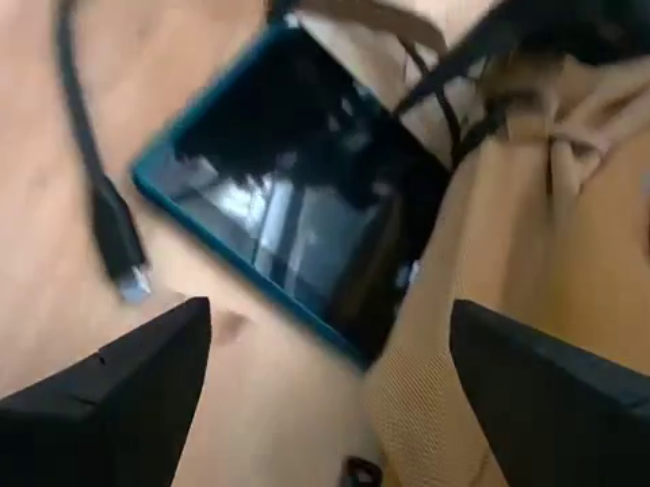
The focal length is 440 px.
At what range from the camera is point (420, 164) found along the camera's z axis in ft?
0.723

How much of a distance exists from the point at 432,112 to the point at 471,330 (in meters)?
0.169

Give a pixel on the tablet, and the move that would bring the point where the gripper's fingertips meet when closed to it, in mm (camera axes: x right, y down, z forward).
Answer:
[294, 190], offset (-15, -39, 65)

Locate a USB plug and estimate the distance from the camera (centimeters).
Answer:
[118,250], 13.0 centimeters

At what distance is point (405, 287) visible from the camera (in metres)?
0.192

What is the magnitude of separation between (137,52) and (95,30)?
0.59 inches

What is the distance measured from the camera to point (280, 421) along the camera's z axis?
148 mm

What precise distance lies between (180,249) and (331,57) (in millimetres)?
121

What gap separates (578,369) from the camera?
0.238ft

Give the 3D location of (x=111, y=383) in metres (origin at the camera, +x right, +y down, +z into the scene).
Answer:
(-0.031, 0.020, 0.061)

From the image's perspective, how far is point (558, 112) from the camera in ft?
0.634

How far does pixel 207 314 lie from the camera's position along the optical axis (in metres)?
0.100

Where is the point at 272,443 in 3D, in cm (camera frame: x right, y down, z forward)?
(-1.7, 6.6, 14.4)

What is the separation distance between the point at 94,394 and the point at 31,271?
0.263ft

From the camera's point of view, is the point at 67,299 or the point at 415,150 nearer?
the point at 67,299

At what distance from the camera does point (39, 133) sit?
0.424 ft

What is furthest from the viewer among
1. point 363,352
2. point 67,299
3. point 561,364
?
point 363,352

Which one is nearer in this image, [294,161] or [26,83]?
[26,83]

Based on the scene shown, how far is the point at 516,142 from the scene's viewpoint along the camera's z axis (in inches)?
7.19
